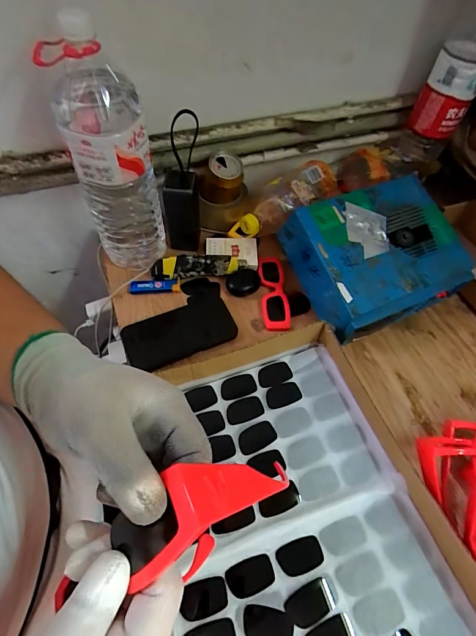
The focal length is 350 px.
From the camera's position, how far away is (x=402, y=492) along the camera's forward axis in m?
0.415

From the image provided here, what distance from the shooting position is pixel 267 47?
1.525 ft

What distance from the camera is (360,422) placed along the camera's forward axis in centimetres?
45.8

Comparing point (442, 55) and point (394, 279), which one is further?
point (442, 55)

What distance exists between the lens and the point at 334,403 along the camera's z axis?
0.474m

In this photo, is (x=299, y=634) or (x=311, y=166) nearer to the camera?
(x=299, y=634)

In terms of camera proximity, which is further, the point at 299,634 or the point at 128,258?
the point at 128,258

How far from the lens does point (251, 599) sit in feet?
1.163

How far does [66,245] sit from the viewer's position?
67.9 centimetres

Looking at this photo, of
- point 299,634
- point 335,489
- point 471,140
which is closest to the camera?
point 299,634

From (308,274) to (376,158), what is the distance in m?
0.344

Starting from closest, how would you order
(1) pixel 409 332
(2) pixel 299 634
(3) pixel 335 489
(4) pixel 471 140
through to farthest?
(2) pixel 299 634, (3) pixel 335 489, (1) pixel 409 332, (4) pixel 471 140

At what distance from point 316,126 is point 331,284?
351mm

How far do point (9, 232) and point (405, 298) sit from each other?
0.672 m

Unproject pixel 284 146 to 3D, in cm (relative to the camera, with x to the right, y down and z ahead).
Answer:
(8.8, -32.4, 65.8)

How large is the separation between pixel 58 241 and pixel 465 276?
70.3 cm

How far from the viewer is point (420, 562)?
14.76 inches

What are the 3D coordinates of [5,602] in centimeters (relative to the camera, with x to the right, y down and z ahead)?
(-15.4, 18.7, 22.9)

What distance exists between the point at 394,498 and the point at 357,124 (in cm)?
65.4

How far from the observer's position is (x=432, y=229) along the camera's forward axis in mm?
540

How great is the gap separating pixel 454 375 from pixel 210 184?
49.4cm

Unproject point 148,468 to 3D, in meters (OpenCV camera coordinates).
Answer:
(-0.048, 0.082, 0.189)

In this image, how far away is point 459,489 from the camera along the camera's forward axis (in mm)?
436
